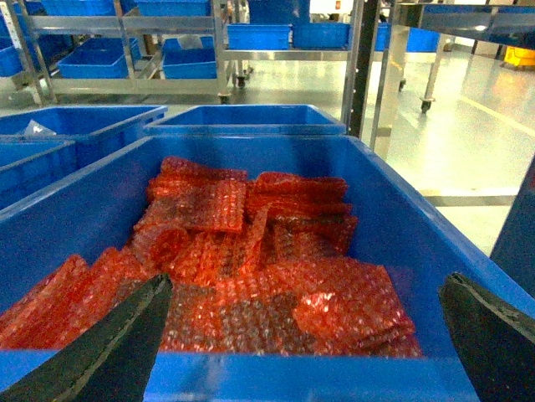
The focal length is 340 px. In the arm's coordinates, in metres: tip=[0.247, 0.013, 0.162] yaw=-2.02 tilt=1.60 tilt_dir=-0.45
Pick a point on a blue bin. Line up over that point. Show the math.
Blue bin: at (86, 213)
Going straight down, the gripper lands at: (296, 382)
Error right in the image ≈ -0.209 m
Error up in the image ≈ 0.227 m
Image right, in the arm's axes = (cos(yaw), sin(yaw)) = (cos(-2.02), sin(-2.02)) = (-0.434, -0.901)
Image up, in the arm's axes = (-sin(yaw), cos(yaw)) = (0.901, -0.434)
Move = error right × image right + error up × image up = -0.209 × (-0.434, -0.901) + 0.227 × (0.901, -0.434) = (0.295, 0.090) m
Goal = tip + move = (0.247, 0.013) + (0.295, 0.090) = (0.542, 0.103) m
Distance to move = √(0.295² + 0.090²) = 0.308 m
Lined up to begin with (within 0.02 m)? 0.308 ≥ 0.02, so no
